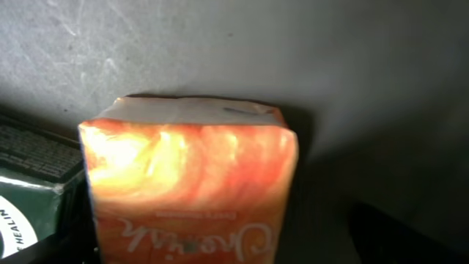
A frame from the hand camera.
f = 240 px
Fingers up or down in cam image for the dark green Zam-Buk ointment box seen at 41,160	up
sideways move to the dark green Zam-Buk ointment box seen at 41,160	6 cm to the left
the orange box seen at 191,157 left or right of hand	left
